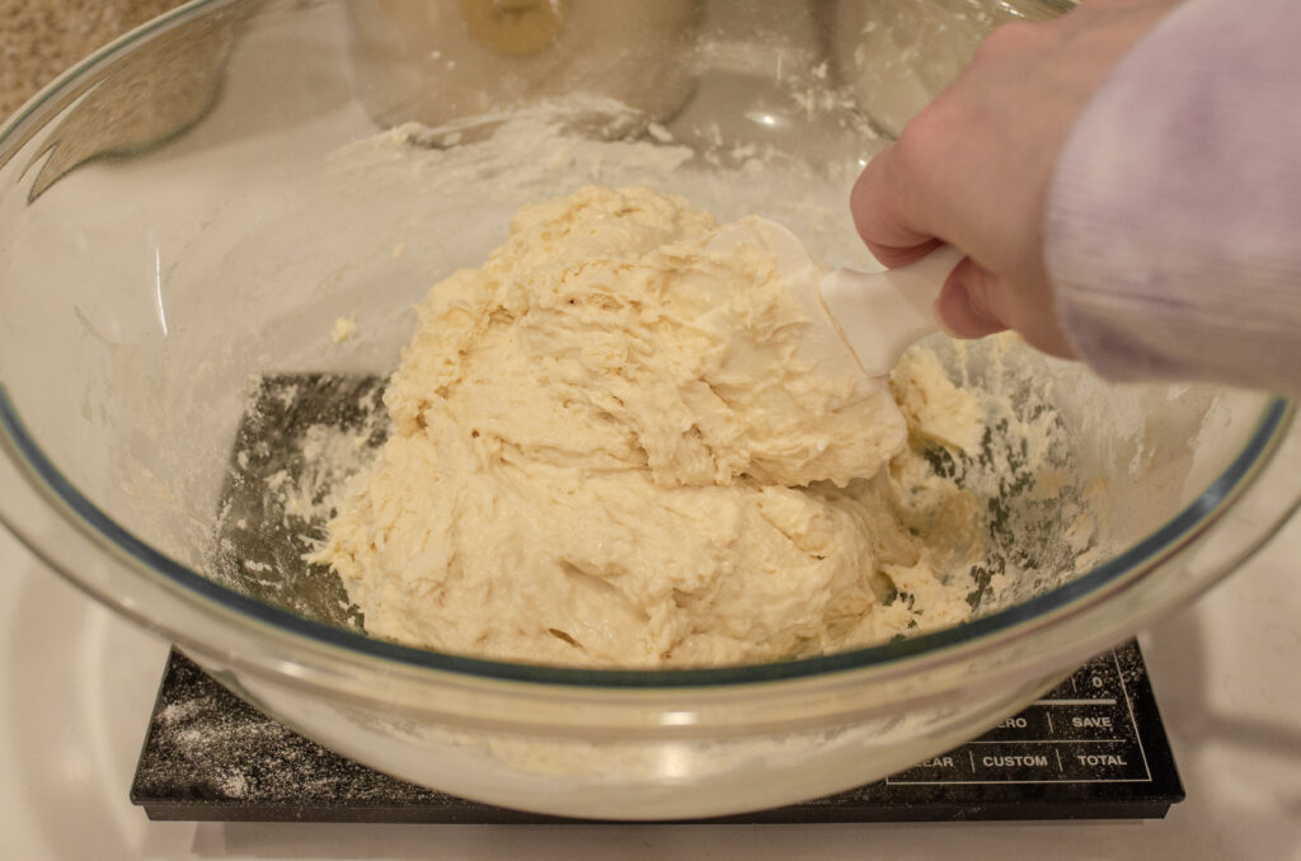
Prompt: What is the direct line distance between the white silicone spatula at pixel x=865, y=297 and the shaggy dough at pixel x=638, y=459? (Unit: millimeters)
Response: 67

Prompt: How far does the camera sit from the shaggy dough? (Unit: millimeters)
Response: 281

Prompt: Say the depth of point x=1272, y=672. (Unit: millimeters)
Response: 283

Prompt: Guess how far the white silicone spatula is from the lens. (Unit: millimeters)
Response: 252

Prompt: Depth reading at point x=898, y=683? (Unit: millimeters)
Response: 191

